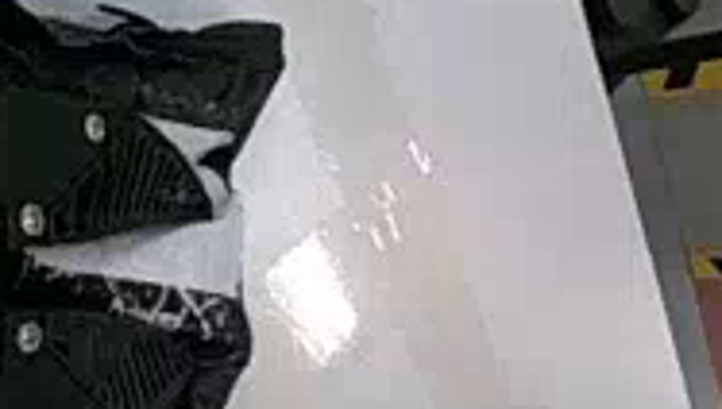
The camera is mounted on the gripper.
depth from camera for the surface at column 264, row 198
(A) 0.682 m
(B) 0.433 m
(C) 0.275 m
C
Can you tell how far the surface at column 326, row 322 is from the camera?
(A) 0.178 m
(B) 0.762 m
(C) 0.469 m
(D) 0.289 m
D
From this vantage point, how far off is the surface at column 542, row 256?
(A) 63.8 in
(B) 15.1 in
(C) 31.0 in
B
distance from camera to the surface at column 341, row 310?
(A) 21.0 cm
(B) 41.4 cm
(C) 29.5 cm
C
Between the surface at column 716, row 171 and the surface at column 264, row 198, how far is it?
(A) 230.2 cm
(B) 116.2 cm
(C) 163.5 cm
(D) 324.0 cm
A
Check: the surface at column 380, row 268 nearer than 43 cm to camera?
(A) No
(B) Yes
B
